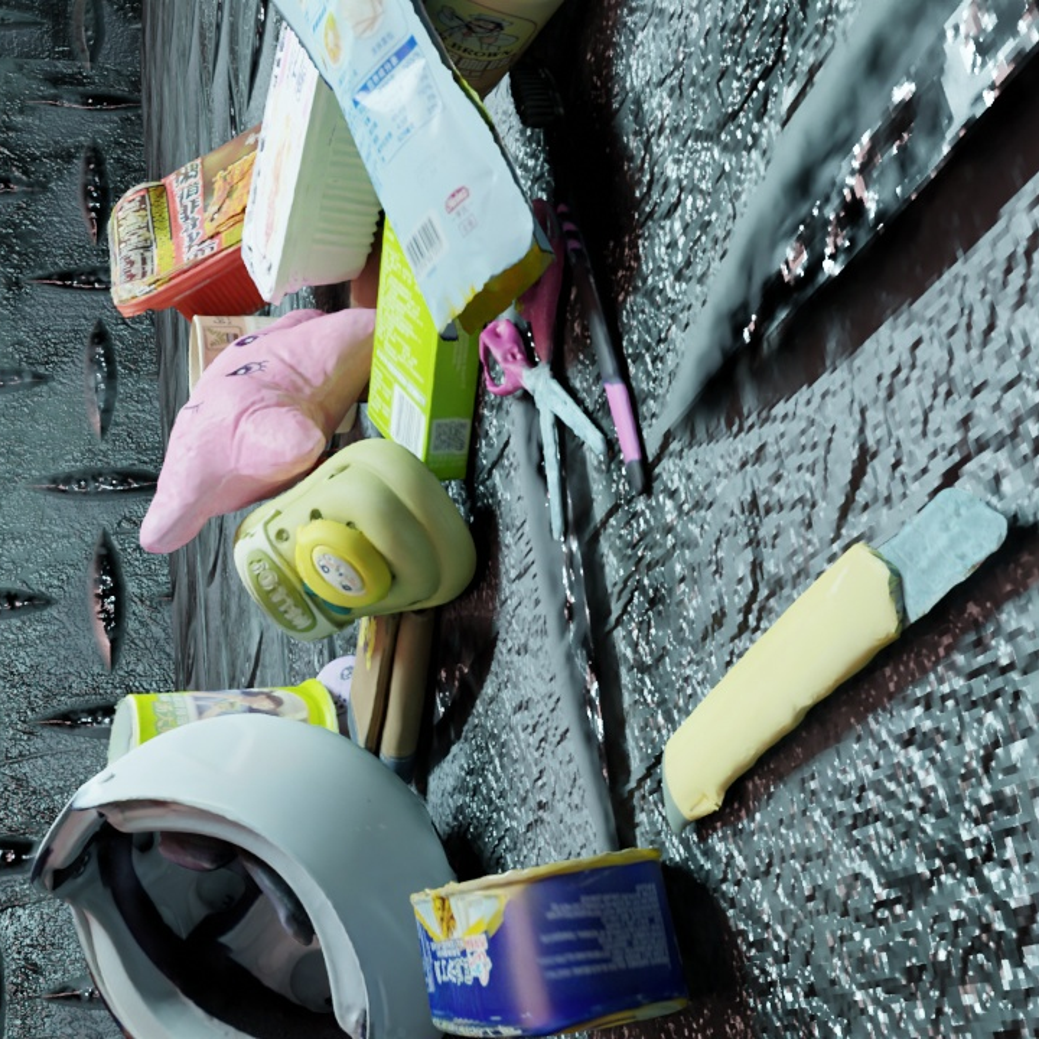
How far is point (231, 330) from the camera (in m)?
0.849
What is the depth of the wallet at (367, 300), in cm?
76.4
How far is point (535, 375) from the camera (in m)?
0.522
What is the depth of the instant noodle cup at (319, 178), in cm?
76.3
